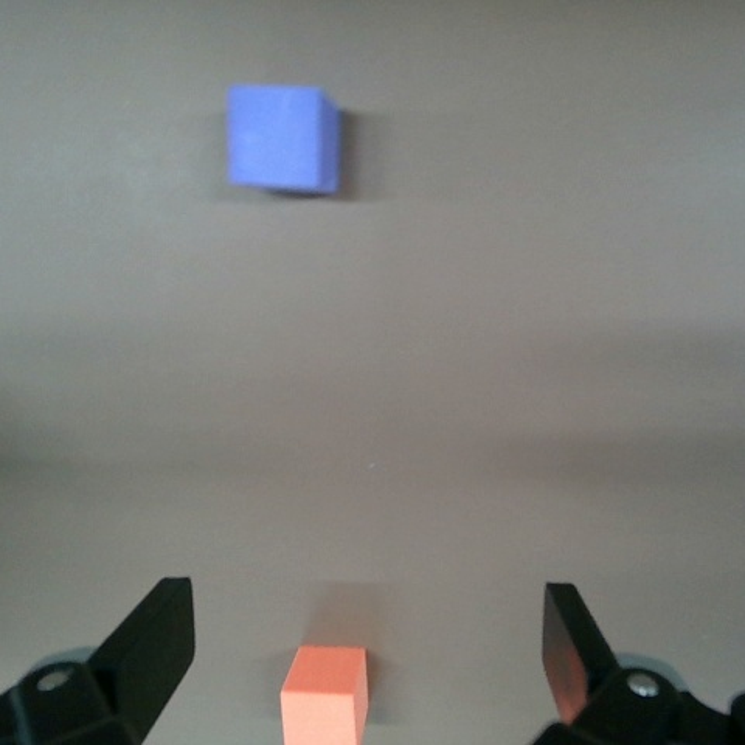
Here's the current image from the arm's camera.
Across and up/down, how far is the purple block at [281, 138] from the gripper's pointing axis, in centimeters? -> Left: 7.1 cm; up: 18.4 cm
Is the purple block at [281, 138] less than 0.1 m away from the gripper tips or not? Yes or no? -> No
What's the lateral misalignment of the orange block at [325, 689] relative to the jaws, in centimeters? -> Left: 5.9 cm
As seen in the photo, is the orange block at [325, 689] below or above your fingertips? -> Below
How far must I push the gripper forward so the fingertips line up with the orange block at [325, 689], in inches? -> 12.0 in
